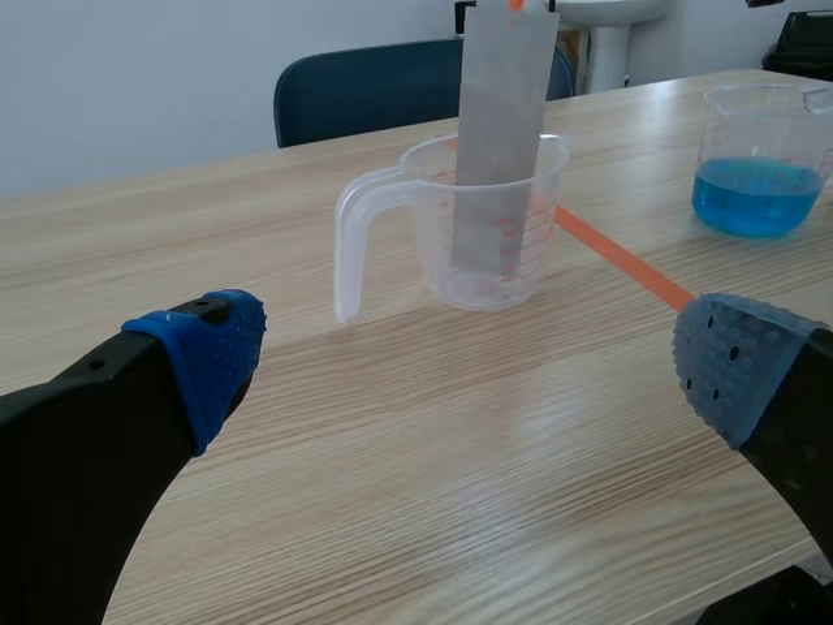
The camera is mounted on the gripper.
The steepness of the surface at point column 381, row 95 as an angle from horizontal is 56 degrees.
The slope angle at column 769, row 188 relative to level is 87 degrees.
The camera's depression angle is 35 degrees.
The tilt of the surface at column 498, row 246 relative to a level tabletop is 80 degrees.
